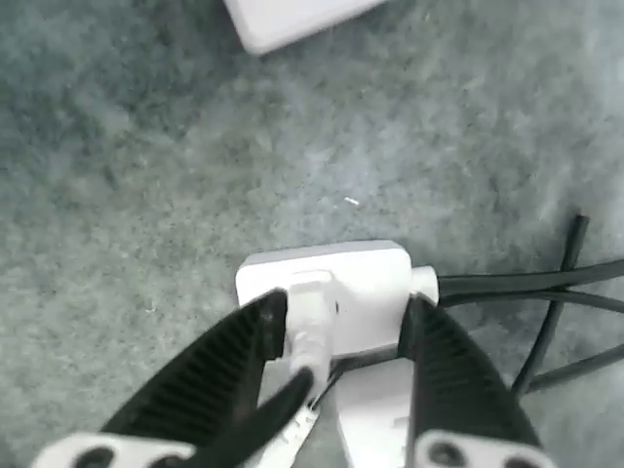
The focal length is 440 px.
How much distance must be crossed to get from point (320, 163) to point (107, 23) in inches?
2.58

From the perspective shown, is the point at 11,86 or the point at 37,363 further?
the point at 37,363

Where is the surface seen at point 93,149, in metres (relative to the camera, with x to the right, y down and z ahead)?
(-0.064, -0.024, 0.123)

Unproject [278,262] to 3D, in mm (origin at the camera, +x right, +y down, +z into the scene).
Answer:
(-13, 8, 127)

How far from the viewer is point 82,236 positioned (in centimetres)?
13.1

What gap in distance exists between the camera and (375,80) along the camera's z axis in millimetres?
122

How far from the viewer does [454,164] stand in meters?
0.131

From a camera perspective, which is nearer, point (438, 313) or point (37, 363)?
point (438, 313)

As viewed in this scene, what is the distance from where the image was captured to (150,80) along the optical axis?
118 millimetres

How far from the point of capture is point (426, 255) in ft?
0.461

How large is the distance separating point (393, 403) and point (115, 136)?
0.111 m

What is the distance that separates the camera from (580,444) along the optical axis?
17.1 centimetres

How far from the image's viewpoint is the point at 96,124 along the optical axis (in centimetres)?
12.1

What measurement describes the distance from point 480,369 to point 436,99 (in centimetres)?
7.3

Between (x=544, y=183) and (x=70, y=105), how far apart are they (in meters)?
0.138

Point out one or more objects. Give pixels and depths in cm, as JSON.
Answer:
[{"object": "white plug", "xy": [341, 268], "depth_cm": 12.5}]

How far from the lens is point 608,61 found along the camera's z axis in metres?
0.124
